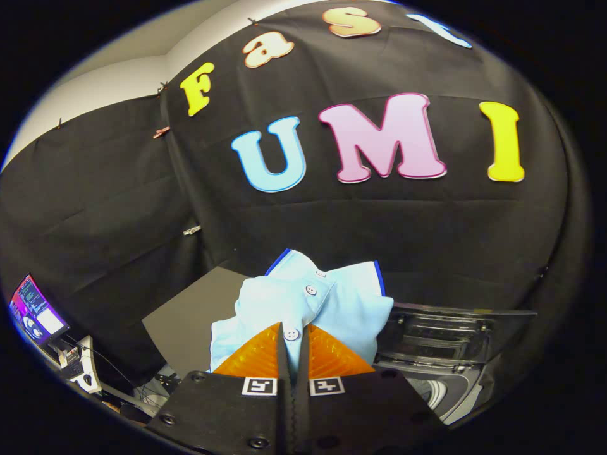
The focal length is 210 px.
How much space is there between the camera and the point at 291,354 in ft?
0.323

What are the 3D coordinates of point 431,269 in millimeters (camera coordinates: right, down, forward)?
(520, 188, 709)

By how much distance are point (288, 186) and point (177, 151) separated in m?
0.736

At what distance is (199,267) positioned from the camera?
3.721 feet

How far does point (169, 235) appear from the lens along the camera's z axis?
0.981 metres

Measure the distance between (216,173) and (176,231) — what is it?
44.4 centimetres

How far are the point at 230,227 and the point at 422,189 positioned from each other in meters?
0.957

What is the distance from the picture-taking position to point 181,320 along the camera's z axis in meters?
0.370

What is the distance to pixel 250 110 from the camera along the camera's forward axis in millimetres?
698

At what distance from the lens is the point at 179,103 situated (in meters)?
0.783

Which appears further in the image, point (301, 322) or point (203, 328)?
point (203, 328)

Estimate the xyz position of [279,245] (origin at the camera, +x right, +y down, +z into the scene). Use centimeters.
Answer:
(-11.7, 10.2, 101.5)

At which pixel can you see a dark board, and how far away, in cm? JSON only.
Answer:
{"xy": [184, 322], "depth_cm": 36.4}

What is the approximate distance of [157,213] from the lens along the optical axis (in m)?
0.922

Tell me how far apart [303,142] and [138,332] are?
1.500 m

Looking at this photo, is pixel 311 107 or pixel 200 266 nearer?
pixel 311 107

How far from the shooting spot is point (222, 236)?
1153 mm

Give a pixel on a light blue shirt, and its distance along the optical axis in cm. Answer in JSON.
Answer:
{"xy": [304, 306], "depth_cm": 13.9}

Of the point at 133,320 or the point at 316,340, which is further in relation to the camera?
the point at 133,320

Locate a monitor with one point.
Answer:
[35,309]
